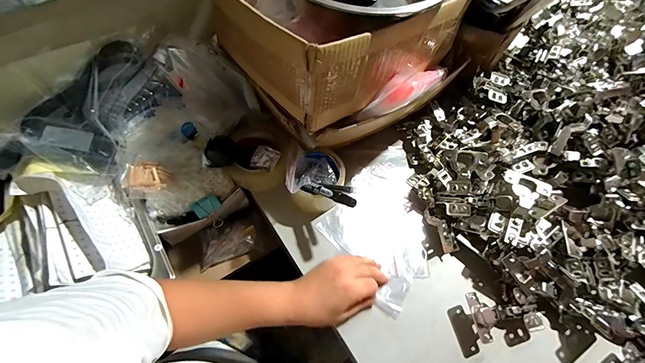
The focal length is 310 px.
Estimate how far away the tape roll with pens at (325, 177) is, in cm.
47.4
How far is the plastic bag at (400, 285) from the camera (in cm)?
45.0
